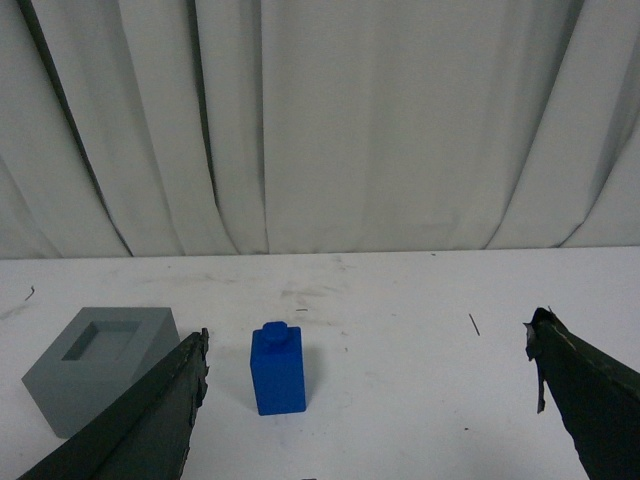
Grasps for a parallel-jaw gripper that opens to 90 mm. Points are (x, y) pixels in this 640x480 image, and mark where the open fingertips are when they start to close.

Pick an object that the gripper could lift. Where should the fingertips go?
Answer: [[241, 358], [313, 355]]

